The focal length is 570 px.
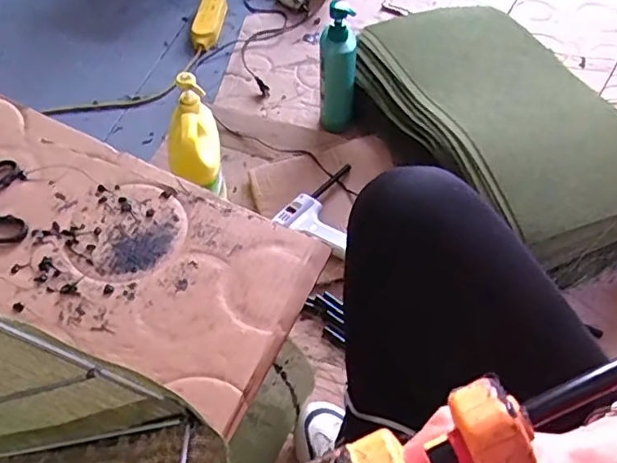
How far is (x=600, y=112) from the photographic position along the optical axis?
95.6 centimetres

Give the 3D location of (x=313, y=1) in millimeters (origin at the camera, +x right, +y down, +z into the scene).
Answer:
(13, -559, 1378)

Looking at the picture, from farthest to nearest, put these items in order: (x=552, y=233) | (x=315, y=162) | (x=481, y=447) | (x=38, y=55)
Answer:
1. (x=38, y=55)
2. (x=315, y=162)
3. (x=552, y=233)
4. (x=481, y=447)

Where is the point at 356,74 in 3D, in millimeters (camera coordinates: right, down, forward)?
(90, -296, 1072)

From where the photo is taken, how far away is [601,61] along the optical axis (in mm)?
1265

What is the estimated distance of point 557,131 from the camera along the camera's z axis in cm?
91.8

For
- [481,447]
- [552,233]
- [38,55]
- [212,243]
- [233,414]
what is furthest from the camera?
[38,55]

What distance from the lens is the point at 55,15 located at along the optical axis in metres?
1.292

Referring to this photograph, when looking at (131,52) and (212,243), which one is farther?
(131,52)

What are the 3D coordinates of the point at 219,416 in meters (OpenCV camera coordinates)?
(-0.072, 0.148, 0.463)

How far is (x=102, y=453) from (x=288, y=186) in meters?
0.714

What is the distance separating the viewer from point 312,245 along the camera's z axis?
0.562 m

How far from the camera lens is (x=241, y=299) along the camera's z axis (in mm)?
524

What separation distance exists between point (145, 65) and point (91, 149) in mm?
712

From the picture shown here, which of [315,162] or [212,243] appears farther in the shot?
[315,162]

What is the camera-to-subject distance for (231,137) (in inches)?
42.65

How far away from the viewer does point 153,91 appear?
1.186 metres

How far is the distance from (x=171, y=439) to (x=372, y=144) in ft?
2.654

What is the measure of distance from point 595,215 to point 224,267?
598mm

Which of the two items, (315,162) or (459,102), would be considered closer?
(459,102)

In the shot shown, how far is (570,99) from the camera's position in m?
0.952

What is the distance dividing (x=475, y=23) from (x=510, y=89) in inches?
9.90

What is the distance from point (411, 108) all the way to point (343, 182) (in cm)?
17.8
